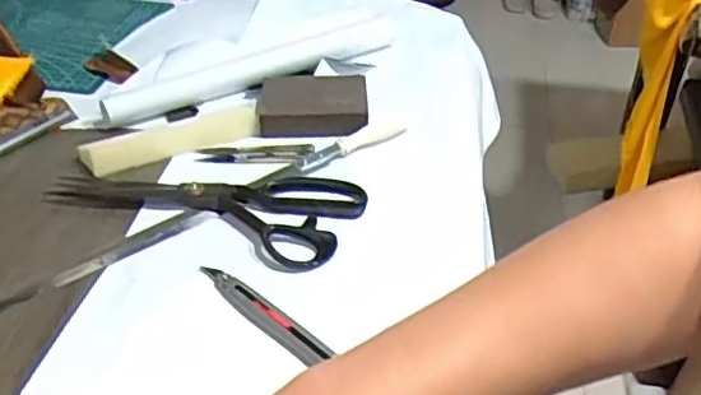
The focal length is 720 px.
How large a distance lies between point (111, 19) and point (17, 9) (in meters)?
0.12

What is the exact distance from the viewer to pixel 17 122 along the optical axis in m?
0.67

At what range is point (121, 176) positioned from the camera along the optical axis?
23.84 inches

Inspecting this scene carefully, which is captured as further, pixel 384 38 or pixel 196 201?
pixel 384 38

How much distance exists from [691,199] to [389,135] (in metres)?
0.34

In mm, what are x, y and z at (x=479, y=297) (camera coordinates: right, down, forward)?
(60, 46, 333)

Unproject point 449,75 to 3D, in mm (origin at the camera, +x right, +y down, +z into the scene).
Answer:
(104, -128, 757)

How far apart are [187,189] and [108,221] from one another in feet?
0.21

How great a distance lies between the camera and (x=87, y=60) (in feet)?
2.50

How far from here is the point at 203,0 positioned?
2.909ft

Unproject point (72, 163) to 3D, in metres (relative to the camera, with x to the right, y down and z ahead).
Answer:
(-0.240, -0.029, 0.622)

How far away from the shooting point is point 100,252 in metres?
0.54

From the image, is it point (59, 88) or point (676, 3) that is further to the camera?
point (676, 3)

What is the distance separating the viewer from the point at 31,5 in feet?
2.81

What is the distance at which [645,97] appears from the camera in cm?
91.2

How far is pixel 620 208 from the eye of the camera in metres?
0.35

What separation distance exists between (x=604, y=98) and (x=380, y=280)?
1653 millimetres

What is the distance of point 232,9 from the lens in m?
0.88

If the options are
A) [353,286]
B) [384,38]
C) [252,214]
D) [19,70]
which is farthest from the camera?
[384,38]

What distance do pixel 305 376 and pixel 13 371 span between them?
0.24 m

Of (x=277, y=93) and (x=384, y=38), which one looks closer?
(x=277, y=93)

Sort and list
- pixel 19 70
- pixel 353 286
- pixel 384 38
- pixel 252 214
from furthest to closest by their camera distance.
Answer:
pixel 384 38 → pixel 19 70 → pixel 353 286 → pixel 252 214

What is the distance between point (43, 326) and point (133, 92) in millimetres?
262
